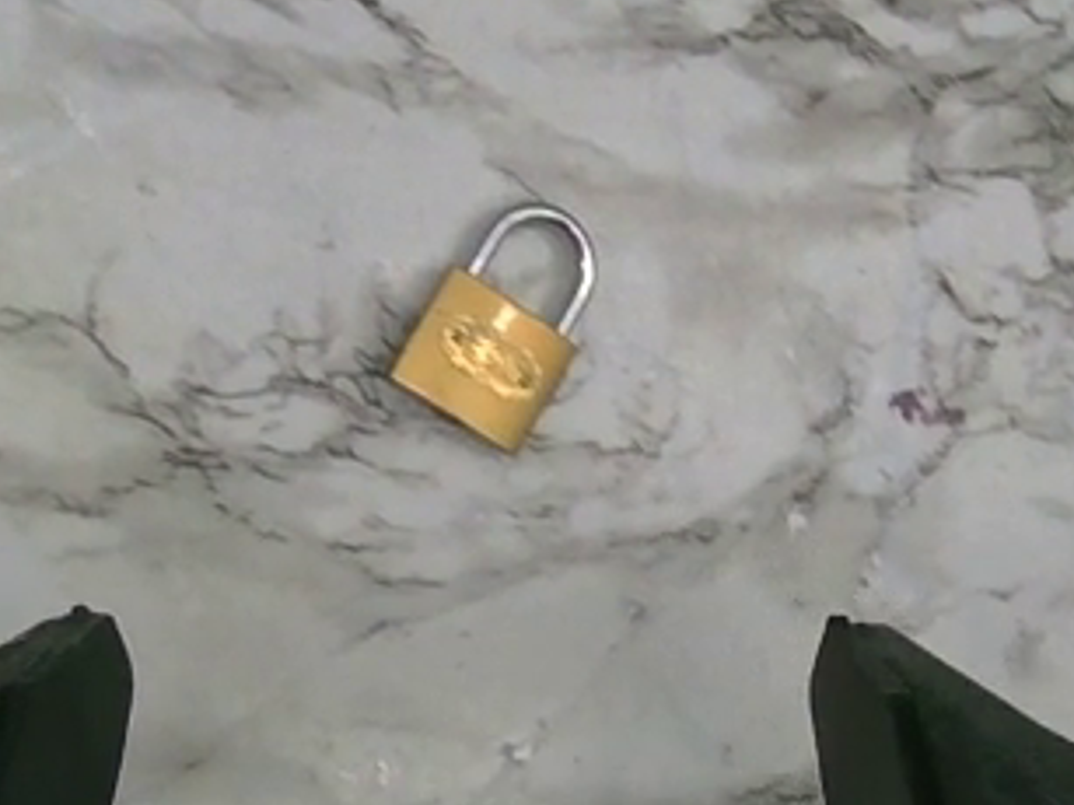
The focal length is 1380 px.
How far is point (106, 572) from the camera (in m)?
0.305
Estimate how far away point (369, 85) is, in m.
0.319
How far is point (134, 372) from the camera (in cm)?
30.5
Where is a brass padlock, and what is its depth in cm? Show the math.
Position in the image: (484, 358)
Edge pixels: (445, 278), (571, 352)
Size in the image = √((571 − 445)² + (352 − 278)²) = 146 px
Real size ≈ 3.5 cm
Distance from the camera = focal length × real size / size in the image = 1380 × 3.5 / 146 = 33.1 cm
